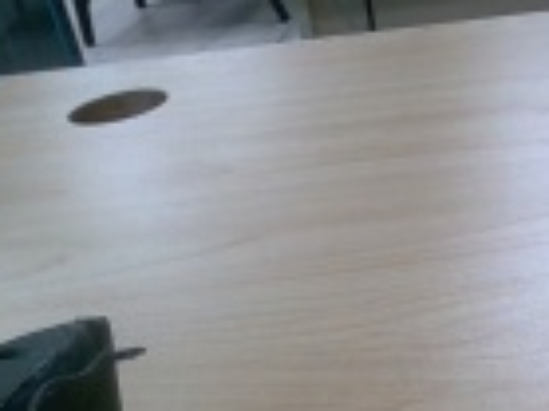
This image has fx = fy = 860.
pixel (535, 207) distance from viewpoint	0.283 meters.
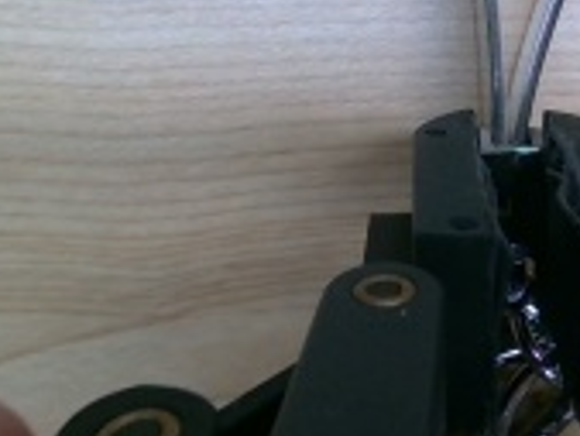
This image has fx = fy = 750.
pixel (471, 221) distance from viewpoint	0.075 meters.
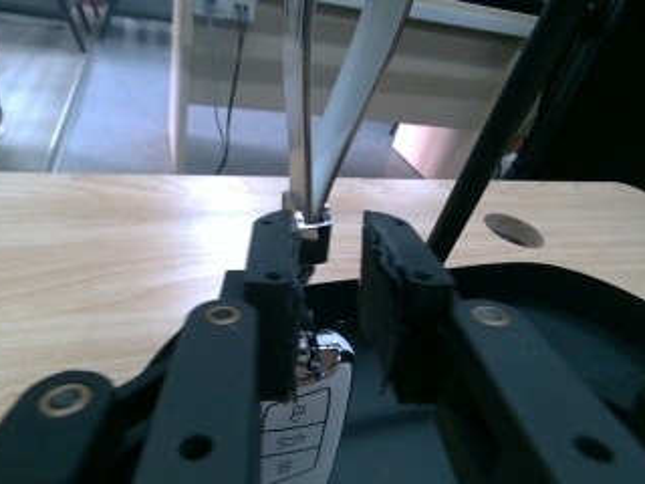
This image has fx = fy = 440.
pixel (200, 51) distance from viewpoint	1.261 meters.
